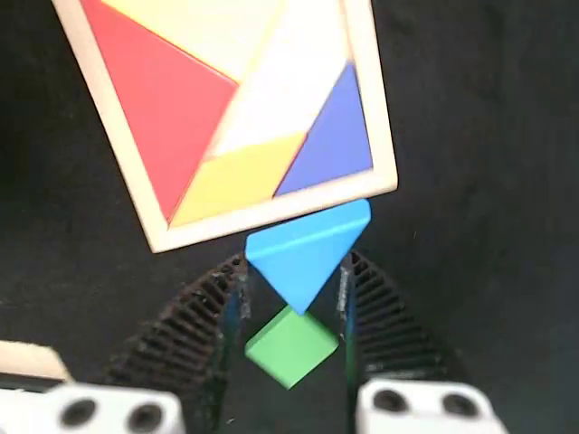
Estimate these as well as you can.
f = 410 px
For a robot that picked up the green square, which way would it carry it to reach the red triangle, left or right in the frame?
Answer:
left
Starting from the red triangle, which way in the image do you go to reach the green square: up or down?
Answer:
down
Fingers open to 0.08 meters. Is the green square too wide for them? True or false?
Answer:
False.
